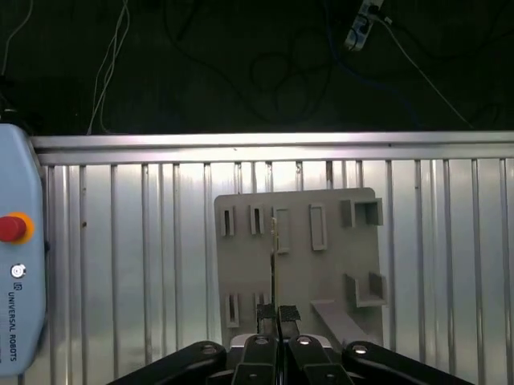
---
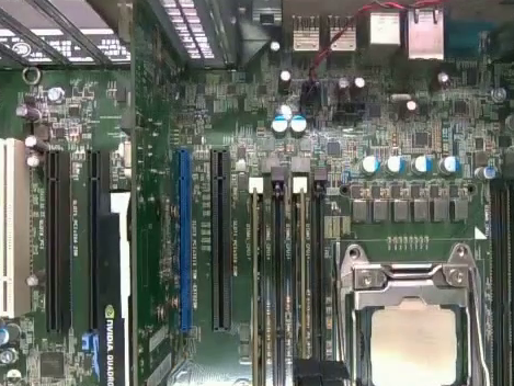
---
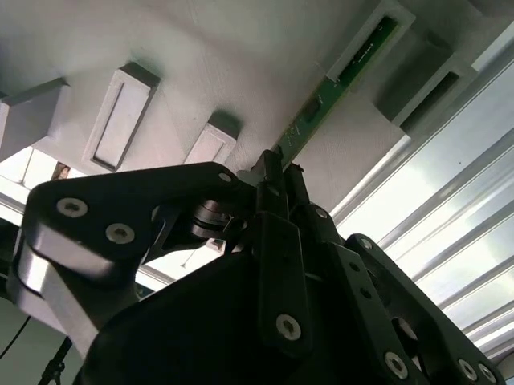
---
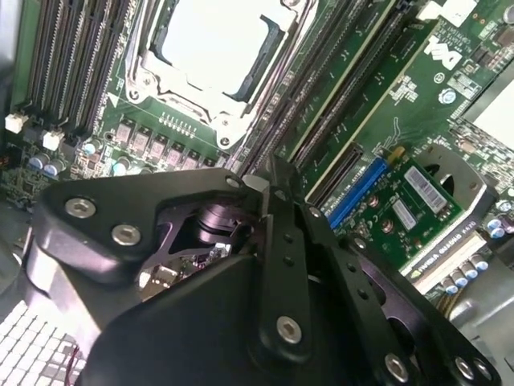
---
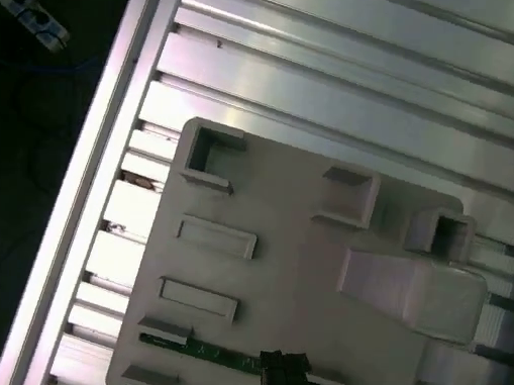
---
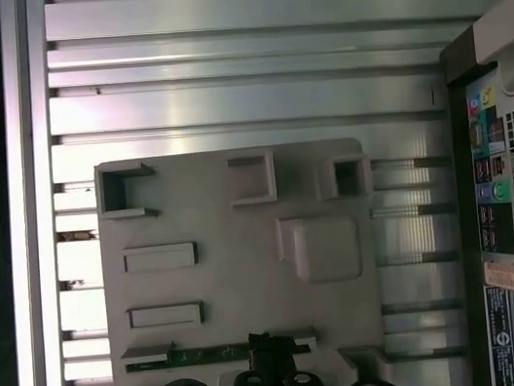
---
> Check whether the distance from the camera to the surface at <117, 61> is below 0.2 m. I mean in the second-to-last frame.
No.
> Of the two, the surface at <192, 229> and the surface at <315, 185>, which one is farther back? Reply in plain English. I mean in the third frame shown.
The surface at <315, 185> is further away.
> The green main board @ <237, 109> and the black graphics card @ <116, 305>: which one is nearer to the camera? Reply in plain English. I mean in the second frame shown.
The black graphics card is closest.
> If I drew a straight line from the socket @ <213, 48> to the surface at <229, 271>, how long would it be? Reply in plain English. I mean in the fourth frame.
roughly 0.12 m
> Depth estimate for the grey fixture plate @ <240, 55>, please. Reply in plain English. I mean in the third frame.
Depth: 0.15 m.
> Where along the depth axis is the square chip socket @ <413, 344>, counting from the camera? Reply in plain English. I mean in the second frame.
Around 0.21 m.
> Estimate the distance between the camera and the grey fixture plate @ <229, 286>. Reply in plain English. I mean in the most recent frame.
Roughly 0.30 m from the viewpoint.
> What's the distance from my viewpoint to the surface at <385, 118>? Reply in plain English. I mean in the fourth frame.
Its depth is about 0.18 m.
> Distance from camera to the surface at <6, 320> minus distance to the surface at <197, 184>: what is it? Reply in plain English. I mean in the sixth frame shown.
Estimated 0.77 m.
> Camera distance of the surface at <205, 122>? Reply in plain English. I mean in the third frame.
Approximately 0.17 m.
